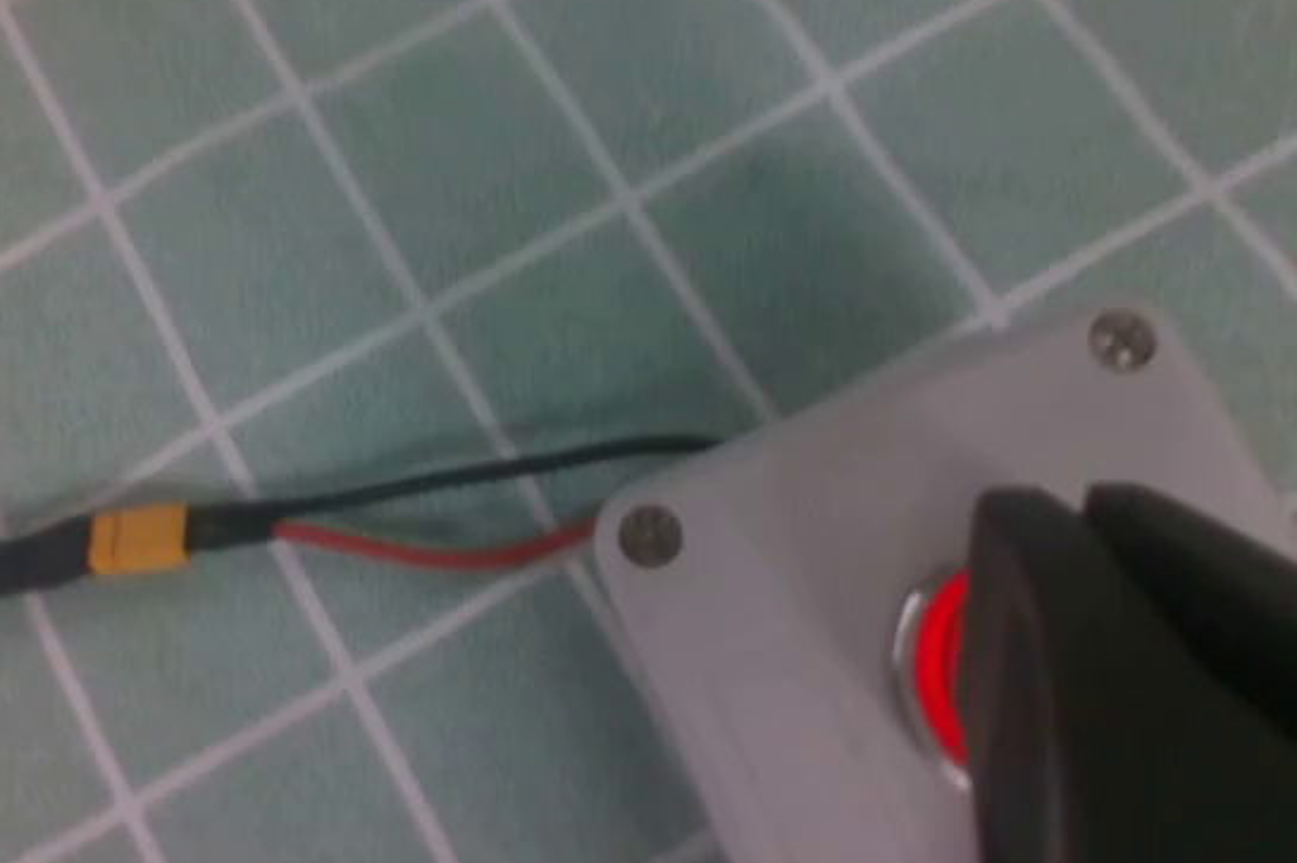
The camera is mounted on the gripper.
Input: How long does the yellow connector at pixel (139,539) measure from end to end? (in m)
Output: close to 0.015 m
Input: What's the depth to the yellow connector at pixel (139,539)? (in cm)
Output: It's roughly 23.0 cm from the lens.
